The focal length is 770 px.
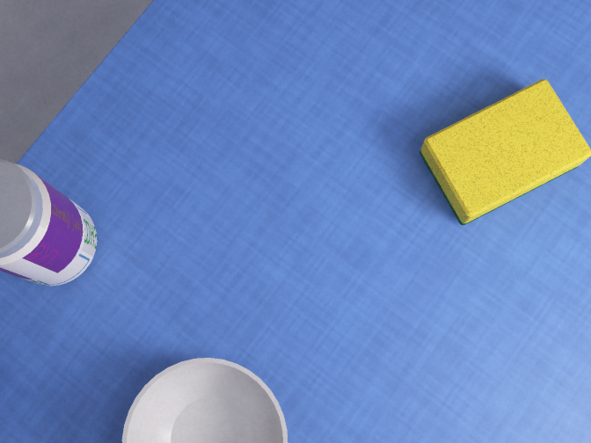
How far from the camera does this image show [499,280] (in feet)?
1.828

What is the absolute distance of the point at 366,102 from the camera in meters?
0.589

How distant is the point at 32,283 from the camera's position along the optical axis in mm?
568

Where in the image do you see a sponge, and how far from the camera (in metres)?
[504, 151], 0.544 metres

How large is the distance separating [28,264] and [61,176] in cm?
12.1

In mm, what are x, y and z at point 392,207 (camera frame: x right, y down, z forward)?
(72, -10, 571)

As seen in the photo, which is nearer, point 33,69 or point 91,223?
point 91,223

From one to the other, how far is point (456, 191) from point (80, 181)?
28.0cm

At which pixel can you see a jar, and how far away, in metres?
(15, 222), 0.449 metres

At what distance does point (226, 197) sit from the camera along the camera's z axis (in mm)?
577

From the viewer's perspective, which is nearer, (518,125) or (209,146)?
(518,125)

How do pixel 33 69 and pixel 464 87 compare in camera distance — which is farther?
pixel 33 69

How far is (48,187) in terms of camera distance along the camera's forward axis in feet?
1.583

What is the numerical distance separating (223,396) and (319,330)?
0.271 feet

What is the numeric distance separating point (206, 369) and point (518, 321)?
0.224m

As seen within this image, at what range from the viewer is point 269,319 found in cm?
55.7

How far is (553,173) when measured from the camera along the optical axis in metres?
0.541

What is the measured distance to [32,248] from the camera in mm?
465

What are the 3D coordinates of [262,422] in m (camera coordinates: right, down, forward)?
(-0.023, 0.139, 0.530)
